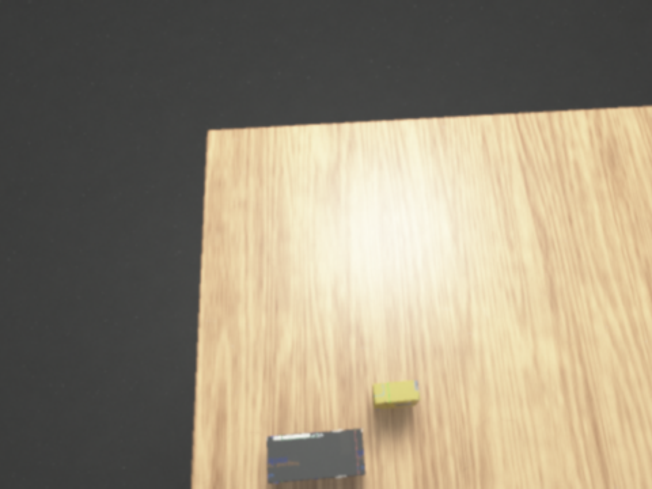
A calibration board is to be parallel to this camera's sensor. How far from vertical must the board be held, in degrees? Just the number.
69
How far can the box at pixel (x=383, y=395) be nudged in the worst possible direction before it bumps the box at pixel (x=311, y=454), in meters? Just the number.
0.02
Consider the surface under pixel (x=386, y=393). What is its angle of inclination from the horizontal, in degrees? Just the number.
0
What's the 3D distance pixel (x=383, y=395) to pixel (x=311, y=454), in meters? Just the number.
0.09
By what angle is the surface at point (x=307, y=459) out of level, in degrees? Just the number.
0
